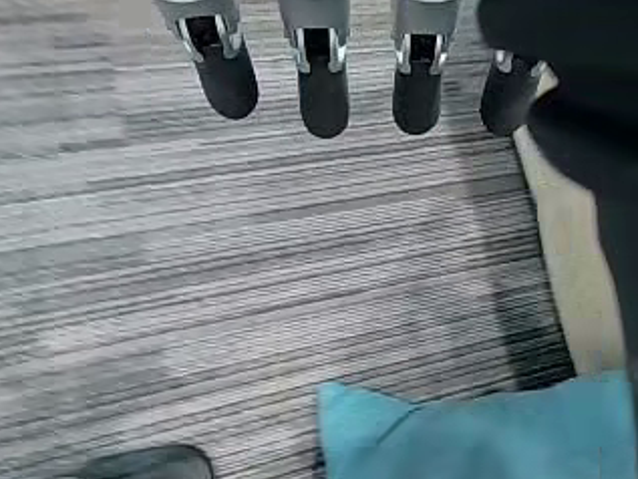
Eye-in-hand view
Can you tell me whether pixel (11, 343) or pixel (204, 31) is closer to the camera? Tell me briefly.
Answer: Pixel (204, 31), by the look of it.
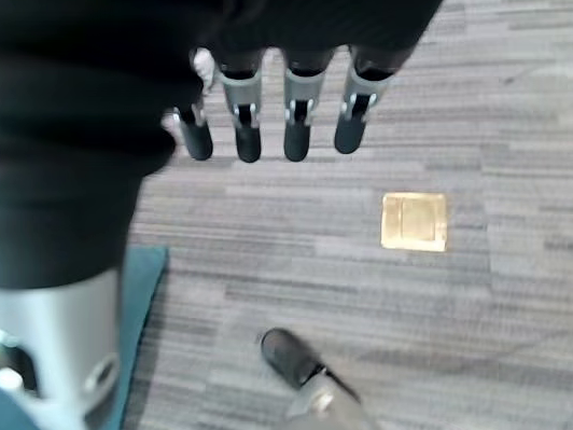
Can you tell me whether pixel (138, 266) or pixel (430, 317) is closer to the camera? Tell me briefly.
Answer: Pixel (430, 317), by the look of it.
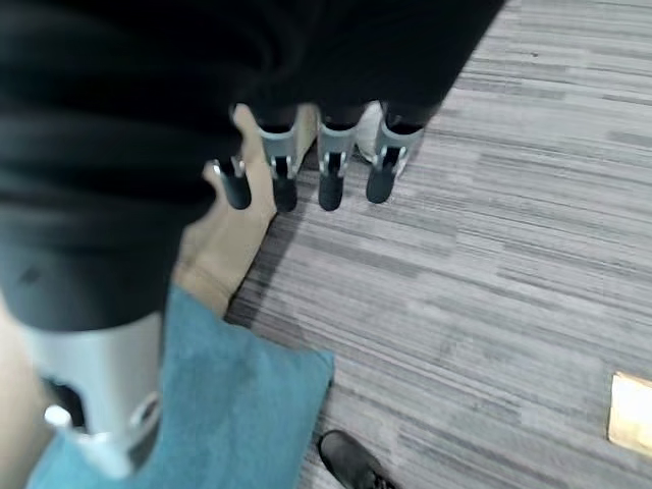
Can you tell me whether pixel (571, 50) or pixel (62, 46) is closer to the camera? Tell me briefly.
Answer: Pixel (62, 46), by the look of it.
